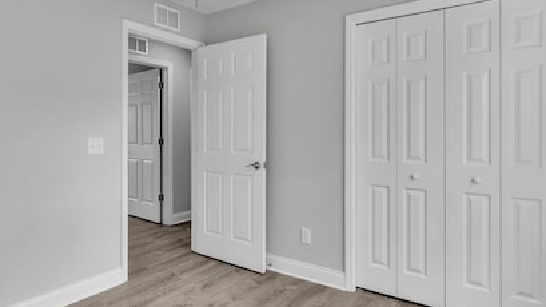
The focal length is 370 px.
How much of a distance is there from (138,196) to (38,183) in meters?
2.66

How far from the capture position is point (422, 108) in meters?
2.49

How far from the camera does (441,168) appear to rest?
2.46 meters

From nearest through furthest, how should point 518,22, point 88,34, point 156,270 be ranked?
point 518,22
point 88,34
point 156,270

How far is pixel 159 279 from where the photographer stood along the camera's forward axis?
2.95 m

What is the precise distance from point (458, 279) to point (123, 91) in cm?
268

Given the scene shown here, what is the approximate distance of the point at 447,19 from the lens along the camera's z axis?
2.38 m

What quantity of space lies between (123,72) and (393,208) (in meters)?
2.24

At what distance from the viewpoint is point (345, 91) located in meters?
2.77

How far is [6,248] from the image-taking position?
7.23 feet

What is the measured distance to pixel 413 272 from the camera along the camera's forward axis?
103 inches

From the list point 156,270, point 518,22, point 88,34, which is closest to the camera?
point 518,22

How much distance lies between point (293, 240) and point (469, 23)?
78.6 inches

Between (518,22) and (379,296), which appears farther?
(379,296)

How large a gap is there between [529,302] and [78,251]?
9.36ft

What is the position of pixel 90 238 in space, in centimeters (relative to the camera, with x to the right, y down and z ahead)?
(-133, 61, 267)

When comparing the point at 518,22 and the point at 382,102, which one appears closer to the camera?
the point at 518,22

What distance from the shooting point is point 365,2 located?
270 centimetres

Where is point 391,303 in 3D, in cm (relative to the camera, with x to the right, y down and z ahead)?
(80, 101, 263)

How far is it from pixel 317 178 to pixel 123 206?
5.02ft

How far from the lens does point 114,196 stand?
2809mm

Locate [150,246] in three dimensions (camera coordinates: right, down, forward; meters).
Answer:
(-1.26, 0.94, 3.78)

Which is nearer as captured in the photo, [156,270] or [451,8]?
[451,8]
